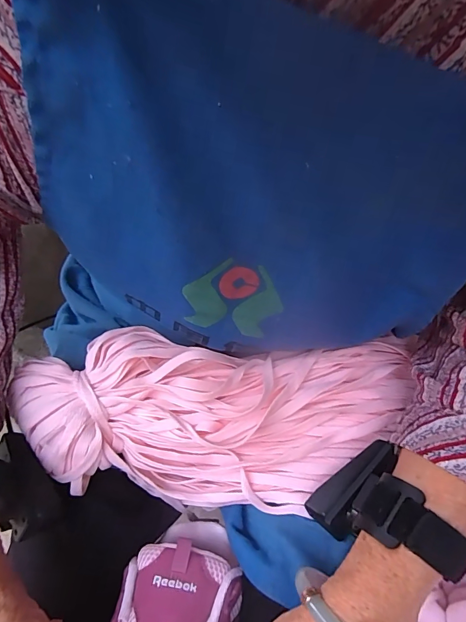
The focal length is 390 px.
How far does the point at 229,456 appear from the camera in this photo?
11.28 inches

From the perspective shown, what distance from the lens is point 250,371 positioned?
298 mm

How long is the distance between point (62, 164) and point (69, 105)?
37mm

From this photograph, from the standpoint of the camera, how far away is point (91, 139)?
19.8 cm

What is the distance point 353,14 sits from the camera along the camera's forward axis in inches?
5.87

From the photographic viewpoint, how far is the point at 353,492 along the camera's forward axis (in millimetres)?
235

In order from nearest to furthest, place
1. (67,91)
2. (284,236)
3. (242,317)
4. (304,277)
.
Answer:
(67,91) → (284,236) → (304,277) → (242,317)

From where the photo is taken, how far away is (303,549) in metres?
0.252

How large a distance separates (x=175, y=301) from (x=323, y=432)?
14.3 cm

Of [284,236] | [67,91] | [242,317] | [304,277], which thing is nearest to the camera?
[67,91]

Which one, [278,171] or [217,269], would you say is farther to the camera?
[217,269]

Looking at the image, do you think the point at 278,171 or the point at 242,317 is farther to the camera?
the point at 242,317

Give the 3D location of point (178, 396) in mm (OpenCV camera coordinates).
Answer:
(-39, 64, 278)

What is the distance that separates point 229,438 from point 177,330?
8.9 centimetres

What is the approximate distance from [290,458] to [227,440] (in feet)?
0.162

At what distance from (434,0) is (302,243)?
0.332 feet

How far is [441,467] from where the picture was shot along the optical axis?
193 mm

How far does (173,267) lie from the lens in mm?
240

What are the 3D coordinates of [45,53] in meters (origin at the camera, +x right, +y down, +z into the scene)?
(-0.075, -0.102, 0.175)

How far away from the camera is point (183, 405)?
0.282 metres

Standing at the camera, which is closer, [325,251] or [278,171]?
[278,171]

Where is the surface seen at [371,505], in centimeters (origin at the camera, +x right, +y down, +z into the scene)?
(7.8, 11.0, 20.4)

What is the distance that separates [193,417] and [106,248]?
13.0cm
